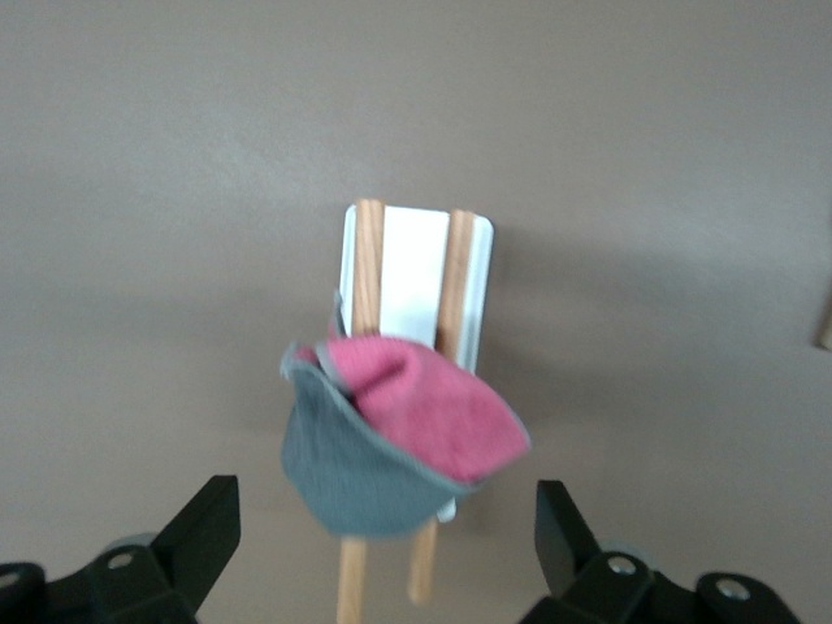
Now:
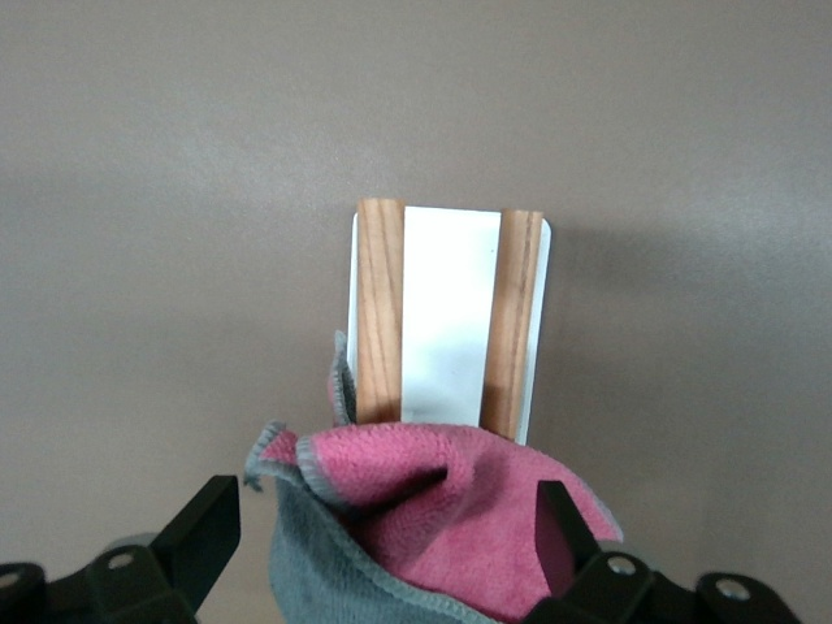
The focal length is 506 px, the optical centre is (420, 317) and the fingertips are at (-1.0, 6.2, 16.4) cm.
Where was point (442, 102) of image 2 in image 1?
[415, 129]
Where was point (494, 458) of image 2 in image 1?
[439, 367]
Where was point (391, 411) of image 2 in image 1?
[374, 332]
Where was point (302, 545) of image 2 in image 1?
[313, 418]
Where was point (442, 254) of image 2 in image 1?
[411, 241]
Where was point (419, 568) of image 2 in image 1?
[390, 434]
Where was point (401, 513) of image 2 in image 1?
[378, 391]
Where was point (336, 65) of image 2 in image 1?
[336, 99]
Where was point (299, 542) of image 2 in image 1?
[311, 417]
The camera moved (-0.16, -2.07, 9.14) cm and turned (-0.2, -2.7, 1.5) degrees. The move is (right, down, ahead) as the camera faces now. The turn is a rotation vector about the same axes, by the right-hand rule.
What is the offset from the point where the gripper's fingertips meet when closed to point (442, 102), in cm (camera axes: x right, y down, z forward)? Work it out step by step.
Same point in image 1: (415, 129)
Lens distortion: small
Without the rotation = (415, 129) rotated by (0.2, 2.7, -1.5) degrees = (434, 127)
Disparity in y = 127 − 102 = 25 px
Pixels from centre = 127 − 317 = -190 px
Depth = (focal length × move down − pixels from centre × move ahead) ÷ disparity = (506 × (-2.07) − (-190) × 9.14) ÷ 25 = (-1047.42 − (-1736.6)) ÷ 25 = 689.18 ÷ 25 = 27.6 cm
Right of the camera = (x − centre x) × depth ÷ focal length = (442 − 420) × 27.6 ÷ 506 = 1.2 cm
Down from the camera = (y − centre y) × depth ÷ focal length = (102 − 317) × 27.6 ÷ 506 = -11.7 cm
From the fingertips = (right, down, depth) − fingertips = (1.2, -11.7, 27.6) − (-1.0, 6.2, 16.4) = (2.2, -17.9, 11.2) cm
Between the fingers? no
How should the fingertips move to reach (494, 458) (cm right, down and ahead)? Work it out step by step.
Same point in image 1: (439, 367)
Lens distortion: small
Without the rotation = (439, 367) rotated by (0.2, 2.7, -1.5) degrees = (464, 365)
Disparity in y = 365 − 458 = -93 px
Pixels from centre = 365 − 317 = 48 px
Depth = (focal length × move down − pixels from centre × move ahead) ÷ disparity = (506 × (-2.07) − 48 × 9.14) ÷ (-93) = (-1047.42 − 438.72) ÷ (-93) = -1486.14 ÷ (-93) = 16.0 cm
Right of the camera = (x − centre x) × depth ÷ focal length = (494 − 420) × 16.0 ÷ 506 = 2.3 cm
Down from the camera = (y − centre y) × depth ÷ focal length = (458 − 317) × 16.0 ÷ 506 = 4.5 cm
From the fingertips = (right, down, depth) − fingertips = (2.3, 4.5, 16.0) − (-1.0, 6.2, 16.4) = (3.3, -1.7, -0.4) cm
Between the fingers? maybe
